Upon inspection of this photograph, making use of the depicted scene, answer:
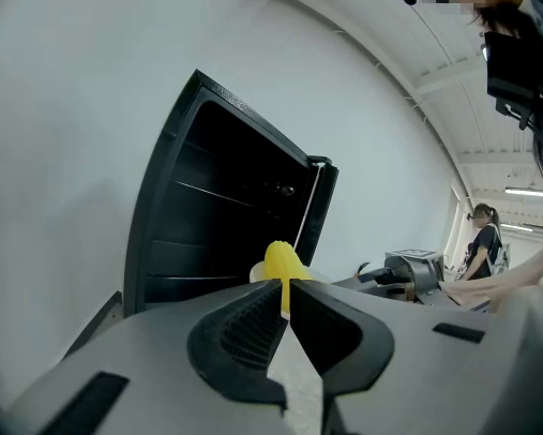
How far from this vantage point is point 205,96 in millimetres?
204

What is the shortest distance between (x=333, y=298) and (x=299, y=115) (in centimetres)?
125.3

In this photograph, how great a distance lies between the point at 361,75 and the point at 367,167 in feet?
3.285

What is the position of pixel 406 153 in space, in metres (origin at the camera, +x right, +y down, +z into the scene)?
(1.655, -0.752, 1.502)

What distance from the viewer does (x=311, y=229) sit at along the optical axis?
0.429 metres

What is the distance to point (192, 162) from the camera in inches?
19.84

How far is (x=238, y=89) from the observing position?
87.1cm

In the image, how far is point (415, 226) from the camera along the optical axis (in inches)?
70.18

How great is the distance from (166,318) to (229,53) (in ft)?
4.600

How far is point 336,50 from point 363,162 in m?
1.163

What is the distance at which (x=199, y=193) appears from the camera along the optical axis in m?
0.536

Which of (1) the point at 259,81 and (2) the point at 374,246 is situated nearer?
(1) the point at 259,81

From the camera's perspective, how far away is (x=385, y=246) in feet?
5.219

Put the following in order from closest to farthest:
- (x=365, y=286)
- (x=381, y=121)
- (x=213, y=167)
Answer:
(x=365, y=286)
(x=213, y=167)
(x=381, y=121)

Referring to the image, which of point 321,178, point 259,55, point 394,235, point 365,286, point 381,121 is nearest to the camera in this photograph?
point 365,286

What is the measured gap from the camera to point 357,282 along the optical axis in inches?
6.85

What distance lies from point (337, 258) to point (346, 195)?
1.881 ft

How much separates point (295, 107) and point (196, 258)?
1.139 meters

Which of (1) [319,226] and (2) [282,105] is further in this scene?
(2) [282,105]

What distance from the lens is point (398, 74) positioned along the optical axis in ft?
3.739

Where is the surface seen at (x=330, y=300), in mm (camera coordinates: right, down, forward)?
(29, 44, 77)

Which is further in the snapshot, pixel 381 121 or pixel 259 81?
pixel 381 121

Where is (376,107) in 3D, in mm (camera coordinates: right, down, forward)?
(1085, -1130, 1247)
